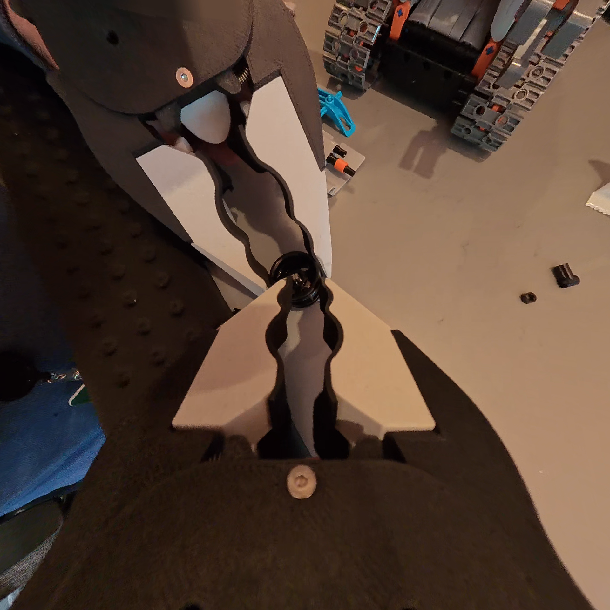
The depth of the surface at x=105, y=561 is 4.0 centimeters.
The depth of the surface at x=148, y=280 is 17.0 centimeters.
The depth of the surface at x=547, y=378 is 16.7 centimeters.
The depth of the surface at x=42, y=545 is 56.2 centimeters.
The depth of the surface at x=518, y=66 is 12.1 centimeters.
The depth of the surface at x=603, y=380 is 16.5 centimeters.
